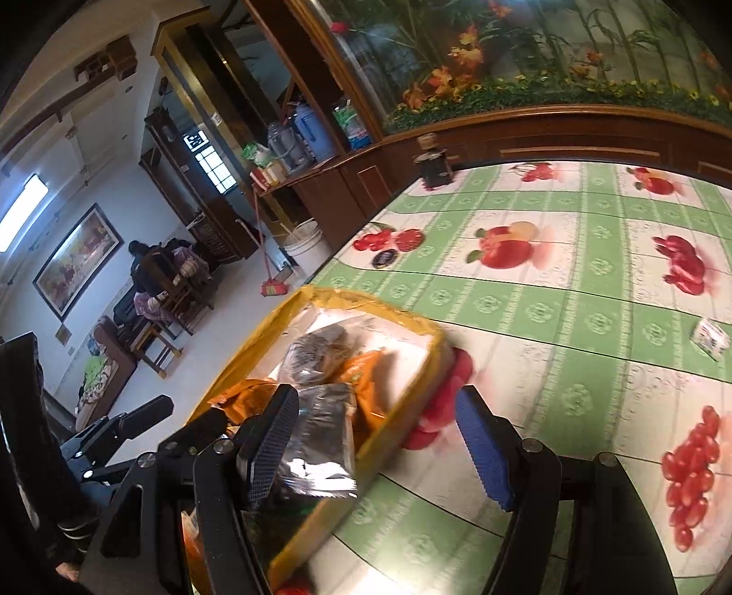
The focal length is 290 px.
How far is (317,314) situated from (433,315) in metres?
0.136

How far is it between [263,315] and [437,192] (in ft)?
6.384

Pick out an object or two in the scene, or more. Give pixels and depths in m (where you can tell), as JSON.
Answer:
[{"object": "small white packet", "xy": [710, 338]}, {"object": "silver packet", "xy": [320, 431], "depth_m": 0.164}, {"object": "green-and-white fruit-print cloth", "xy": [576, 296], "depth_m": 0.190}]

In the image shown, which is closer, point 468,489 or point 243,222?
point 468,489

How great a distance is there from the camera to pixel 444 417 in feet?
0.589

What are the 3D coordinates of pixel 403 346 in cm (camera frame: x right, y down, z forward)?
(3.1, 4.2, 23.7)

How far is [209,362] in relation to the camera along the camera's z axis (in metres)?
2.054

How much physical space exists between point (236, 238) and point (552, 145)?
141.47 inches

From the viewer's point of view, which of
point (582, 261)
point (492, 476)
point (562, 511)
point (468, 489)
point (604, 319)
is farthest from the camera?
point (582, 261)

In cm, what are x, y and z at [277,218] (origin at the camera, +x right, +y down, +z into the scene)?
(-70.2, -62.9, 214.0)

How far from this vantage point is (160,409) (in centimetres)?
17.8

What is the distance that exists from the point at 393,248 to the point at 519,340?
8.75 inches

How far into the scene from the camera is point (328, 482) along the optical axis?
0.427 feet

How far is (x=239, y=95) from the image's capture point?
61.93 inches

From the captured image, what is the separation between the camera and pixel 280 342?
0.303 meters

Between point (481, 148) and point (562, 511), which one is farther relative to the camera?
point (481, 148)

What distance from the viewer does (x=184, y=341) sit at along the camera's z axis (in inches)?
105.54

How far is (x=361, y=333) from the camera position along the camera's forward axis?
274mm
